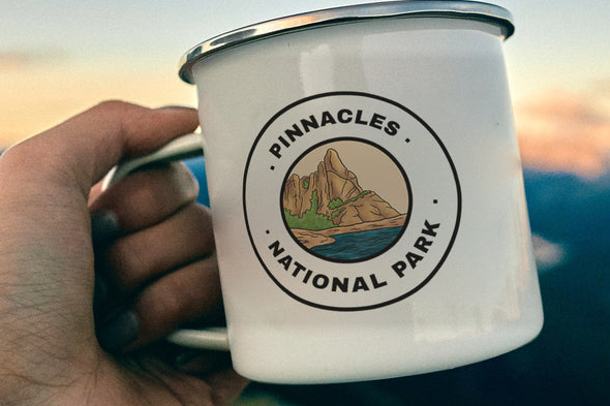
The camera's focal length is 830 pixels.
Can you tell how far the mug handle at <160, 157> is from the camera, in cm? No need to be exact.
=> 26 cm
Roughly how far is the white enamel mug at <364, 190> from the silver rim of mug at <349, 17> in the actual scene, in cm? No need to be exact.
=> 4 cm
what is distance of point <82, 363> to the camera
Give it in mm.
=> 257 mm
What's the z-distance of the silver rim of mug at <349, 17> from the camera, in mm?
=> 192 mm
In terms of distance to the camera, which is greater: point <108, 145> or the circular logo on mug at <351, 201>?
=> Point <108, 145>
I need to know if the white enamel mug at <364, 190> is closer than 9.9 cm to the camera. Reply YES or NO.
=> NO
